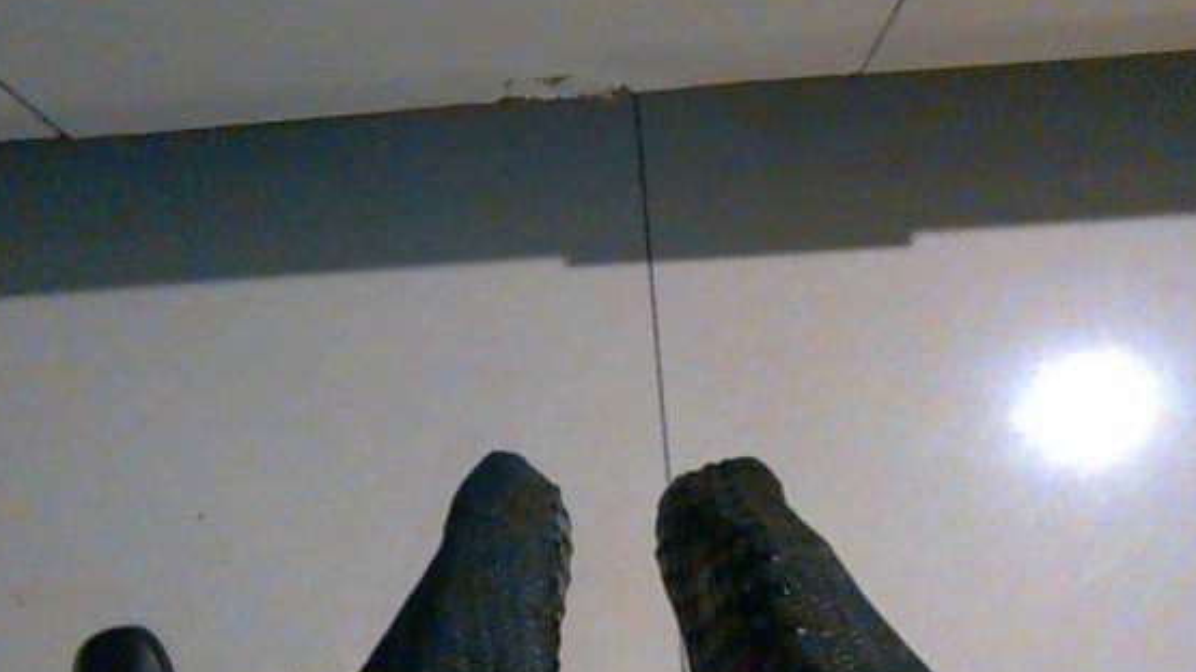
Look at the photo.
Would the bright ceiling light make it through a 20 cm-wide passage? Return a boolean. true
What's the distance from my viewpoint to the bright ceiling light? about 66.7 cm
